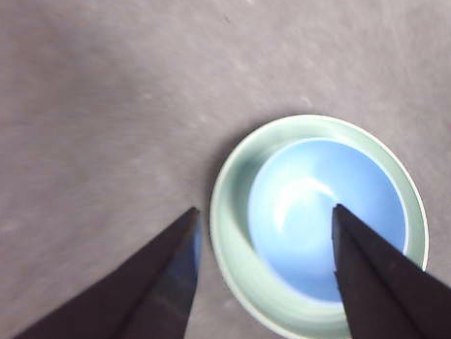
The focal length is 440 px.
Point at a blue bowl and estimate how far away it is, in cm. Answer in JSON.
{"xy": [313, 175], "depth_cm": 42.9}
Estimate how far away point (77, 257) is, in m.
0.360
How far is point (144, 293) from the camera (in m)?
0.080
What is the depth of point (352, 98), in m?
0.480
